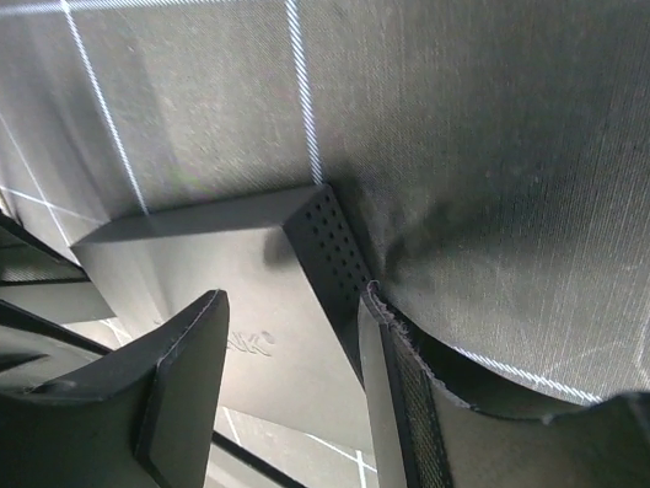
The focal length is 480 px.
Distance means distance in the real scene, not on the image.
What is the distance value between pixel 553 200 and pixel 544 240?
1.1 centimetres

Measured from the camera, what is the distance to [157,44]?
0.15 meters

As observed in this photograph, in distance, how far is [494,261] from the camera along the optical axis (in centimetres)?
13.0

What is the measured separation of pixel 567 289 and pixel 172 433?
0.10m

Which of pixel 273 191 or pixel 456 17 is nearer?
pixel 456 17

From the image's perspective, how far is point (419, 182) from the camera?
5.10 inches

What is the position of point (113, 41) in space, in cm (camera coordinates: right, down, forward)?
(-7.5, -7.2, 16.7)

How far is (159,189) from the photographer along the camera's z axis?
20.5 cm

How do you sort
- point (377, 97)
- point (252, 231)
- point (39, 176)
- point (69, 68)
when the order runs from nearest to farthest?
point (377, 97) < point (252, 231) < point (69, 68) < point (39, 176)

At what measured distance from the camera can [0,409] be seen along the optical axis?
39 millimetres

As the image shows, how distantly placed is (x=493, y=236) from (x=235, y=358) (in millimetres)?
116

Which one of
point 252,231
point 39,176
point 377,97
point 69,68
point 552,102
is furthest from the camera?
point 39,176

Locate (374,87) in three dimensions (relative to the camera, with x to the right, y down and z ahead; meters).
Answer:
(0.012, -0.039, 0.121)

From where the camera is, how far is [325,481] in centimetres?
28.6

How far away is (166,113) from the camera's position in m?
0.17

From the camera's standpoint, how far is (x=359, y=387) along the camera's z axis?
0.518ft

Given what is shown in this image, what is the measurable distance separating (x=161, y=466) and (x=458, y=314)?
100 millimetres

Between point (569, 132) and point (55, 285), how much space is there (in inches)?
9.67

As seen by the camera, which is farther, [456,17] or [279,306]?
[279,306]

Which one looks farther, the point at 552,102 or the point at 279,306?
the point at 279,306

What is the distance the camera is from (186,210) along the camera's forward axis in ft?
0.64

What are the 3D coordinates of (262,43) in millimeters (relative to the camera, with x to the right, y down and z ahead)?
(-17, -55, 132)
